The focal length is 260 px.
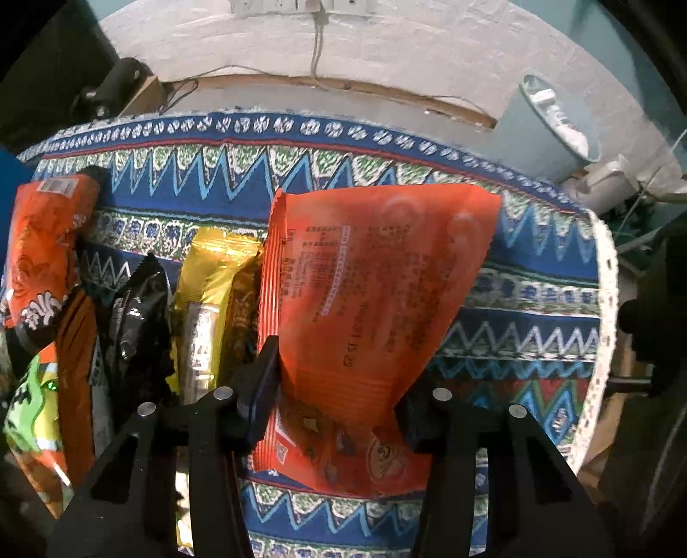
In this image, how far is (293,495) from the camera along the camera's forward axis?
4.77 inches

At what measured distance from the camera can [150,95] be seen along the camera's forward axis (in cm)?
55.7

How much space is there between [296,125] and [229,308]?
110 millimetres

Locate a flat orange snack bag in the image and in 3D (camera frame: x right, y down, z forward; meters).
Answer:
[373, 292], at (0.013, 0.005, 0.084)

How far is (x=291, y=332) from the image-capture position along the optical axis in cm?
9.5

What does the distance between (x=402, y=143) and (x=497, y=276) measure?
96mm

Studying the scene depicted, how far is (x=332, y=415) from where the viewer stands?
0.09 meters

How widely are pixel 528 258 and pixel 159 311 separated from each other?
0.20 meters

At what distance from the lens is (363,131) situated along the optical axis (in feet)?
0.45

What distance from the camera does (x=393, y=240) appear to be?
8.2 cm

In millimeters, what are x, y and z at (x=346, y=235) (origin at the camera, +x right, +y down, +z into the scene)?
(5, -14, 87)

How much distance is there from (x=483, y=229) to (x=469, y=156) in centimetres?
9.8

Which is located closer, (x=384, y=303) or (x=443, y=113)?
(x=384, y=303)

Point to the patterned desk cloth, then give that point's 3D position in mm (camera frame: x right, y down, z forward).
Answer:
[515, 300], at (109, 14, 131)

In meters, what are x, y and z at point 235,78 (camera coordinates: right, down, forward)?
(-0.301, -0.617, 0.607)

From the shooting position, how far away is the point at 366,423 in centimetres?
8.6

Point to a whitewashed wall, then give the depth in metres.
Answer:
(386, 64), 0.507 metres

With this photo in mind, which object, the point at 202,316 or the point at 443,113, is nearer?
the point at 202,316

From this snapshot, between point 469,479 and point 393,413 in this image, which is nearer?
point 469,479

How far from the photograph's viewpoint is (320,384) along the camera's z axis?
0.09 m
